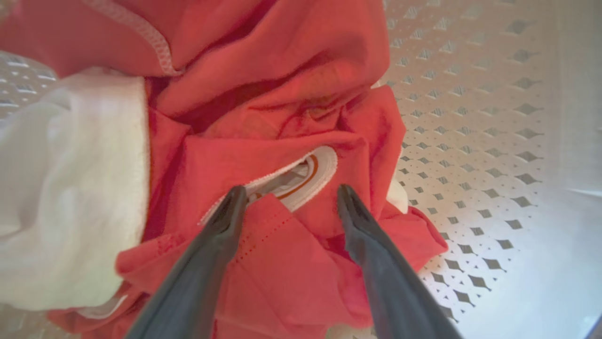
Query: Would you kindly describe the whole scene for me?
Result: Several pieces of red fabric and some white fabric lie crumpled together in a pale container with a pattern of small holes. Two dark gripper fingers reach in from the bottom of the view, on either side of a fold of red cloth.
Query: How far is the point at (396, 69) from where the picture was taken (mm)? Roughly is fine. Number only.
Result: 137
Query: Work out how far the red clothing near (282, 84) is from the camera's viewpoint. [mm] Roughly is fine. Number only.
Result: 100
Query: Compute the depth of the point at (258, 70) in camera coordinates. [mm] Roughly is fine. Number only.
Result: 94
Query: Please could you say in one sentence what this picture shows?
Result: A gripper's two dark fingers are positioned over a pile of red and white cloth in a light-coloured perforated basket.
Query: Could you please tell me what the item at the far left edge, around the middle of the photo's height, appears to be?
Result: A piece of white fabric
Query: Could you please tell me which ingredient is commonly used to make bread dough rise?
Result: Yeast
